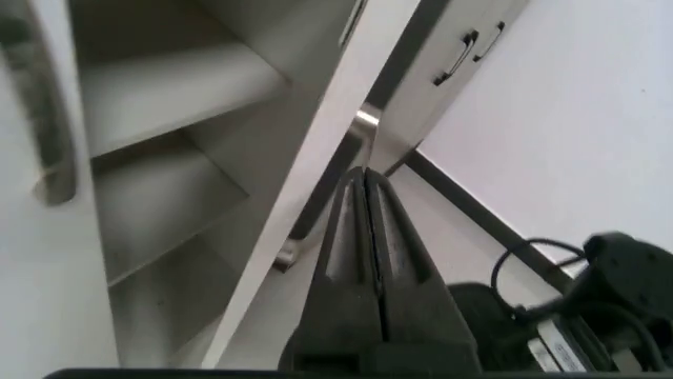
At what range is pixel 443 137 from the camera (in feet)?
3.411

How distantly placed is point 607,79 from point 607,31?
4.11 inches

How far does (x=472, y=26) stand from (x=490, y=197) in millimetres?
626

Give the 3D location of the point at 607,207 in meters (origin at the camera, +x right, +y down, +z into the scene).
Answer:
(0.727, 0.036, 0.897)

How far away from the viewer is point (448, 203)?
3.740 feet

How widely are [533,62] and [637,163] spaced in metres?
0.350

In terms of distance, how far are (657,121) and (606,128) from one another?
92 millimetres

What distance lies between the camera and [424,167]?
3.664 feet

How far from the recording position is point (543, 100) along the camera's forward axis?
854mm

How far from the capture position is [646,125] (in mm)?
776

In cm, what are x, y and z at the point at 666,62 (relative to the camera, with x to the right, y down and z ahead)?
(70.3, -27.7, 71.4)

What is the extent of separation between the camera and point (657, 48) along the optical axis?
0.711 metres

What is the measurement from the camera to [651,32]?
704 mm

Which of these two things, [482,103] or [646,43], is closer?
[646,43]

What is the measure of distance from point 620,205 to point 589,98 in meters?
0.304

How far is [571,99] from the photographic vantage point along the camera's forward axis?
822 mm

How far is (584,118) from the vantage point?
82.6cm

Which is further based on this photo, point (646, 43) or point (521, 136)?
point (521, 136)

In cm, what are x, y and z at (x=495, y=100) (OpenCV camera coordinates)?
(43.6, -25.0, 91.4)

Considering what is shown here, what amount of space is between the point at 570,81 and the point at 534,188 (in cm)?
30.0
